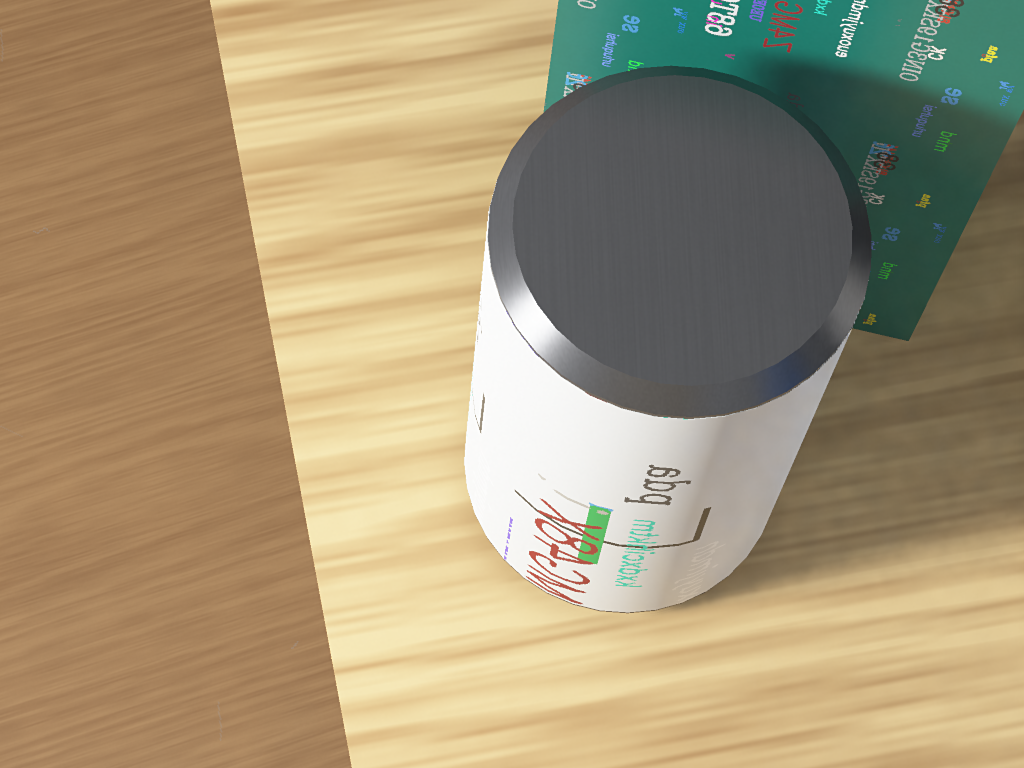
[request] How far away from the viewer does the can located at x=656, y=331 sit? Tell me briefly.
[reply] Roughly 44.4 cm.
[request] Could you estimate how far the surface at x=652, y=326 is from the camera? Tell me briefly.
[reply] That's 44.4 cm.
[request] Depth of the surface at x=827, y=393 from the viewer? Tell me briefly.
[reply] That's 57.3 cm.
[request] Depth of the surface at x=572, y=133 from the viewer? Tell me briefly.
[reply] Looks like 45.6 cm.
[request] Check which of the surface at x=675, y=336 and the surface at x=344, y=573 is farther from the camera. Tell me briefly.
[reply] The surface at x=344, y=573 lies farther out.
